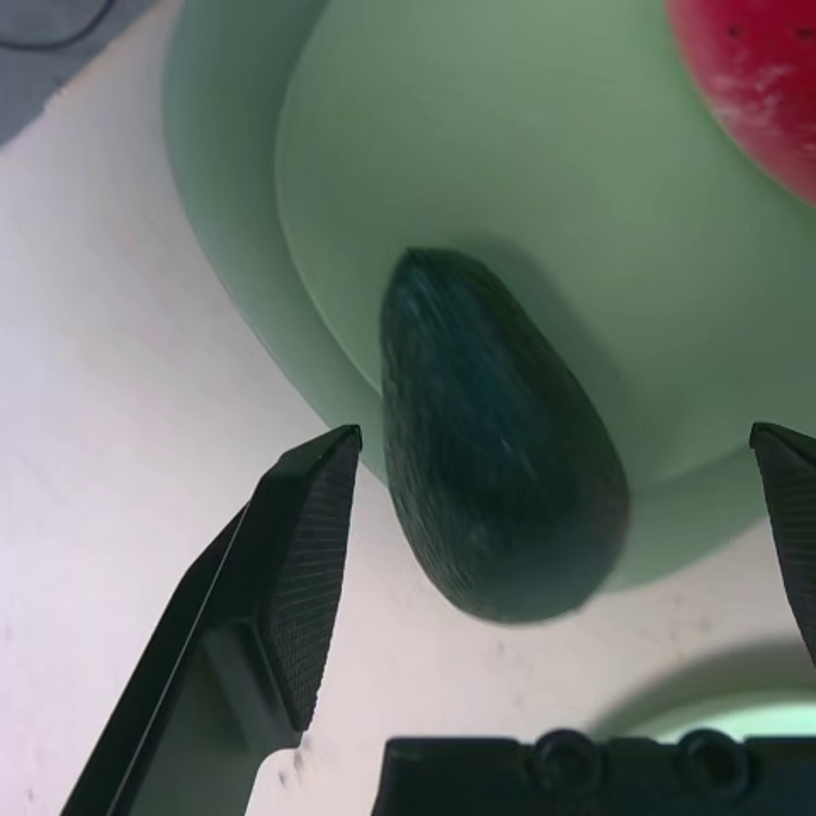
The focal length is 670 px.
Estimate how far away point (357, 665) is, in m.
0.208
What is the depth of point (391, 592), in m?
0.203
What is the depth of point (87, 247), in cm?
17.6
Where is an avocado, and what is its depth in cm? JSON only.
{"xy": [497, 487], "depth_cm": 13.9}
